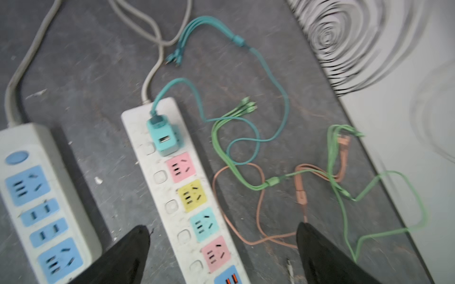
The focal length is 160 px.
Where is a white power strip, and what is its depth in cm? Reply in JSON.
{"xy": [133, 117], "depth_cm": 23.0}
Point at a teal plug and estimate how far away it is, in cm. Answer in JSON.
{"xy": [163, 137], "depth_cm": 19.3}
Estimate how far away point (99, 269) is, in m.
0.06
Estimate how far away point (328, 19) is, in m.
0.40
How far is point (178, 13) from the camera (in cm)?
31.9
